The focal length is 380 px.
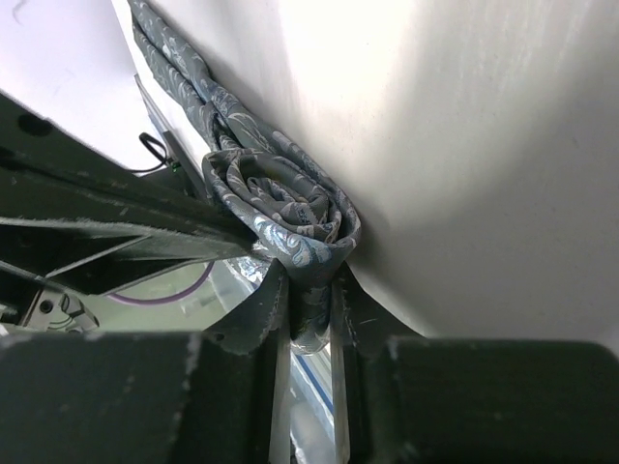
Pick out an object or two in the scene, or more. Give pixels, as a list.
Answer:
- grey patterned tie [285, 208]

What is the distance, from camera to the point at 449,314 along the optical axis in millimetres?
114

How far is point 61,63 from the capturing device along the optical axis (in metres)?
0.551

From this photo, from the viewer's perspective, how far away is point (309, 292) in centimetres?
13.5

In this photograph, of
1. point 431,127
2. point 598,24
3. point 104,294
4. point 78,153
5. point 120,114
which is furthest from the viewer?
point 120,114

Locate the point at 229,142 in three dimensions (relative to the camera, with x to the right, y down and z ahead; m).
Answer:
(-0.043, -0.048, 0.189)

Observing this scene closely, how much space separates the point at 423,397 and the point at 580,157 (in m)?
0.055

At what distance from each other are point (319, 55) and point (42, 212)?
112 millimetres

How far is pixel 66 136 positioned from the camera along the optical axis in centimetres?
14.3

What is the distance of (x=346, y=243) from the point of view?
0.423ft

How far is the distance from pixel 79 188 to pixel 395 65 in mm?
123

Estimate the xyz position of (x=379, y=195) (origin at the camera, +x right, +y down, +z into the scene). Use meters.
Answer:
(0.021, -0.014, 0.122)

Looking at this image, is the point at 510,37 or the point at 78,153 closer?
the point at 510,37

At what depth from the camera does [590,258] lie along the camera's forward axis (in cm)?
6.9

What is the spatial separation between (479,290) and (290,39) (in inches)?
4.18

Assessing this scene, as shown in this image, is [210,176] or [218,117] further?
[218,117]

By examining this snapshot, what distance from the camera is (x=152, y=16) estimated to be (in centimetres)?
27.2

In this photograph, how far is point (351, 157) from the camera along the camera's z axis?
0.128 metres
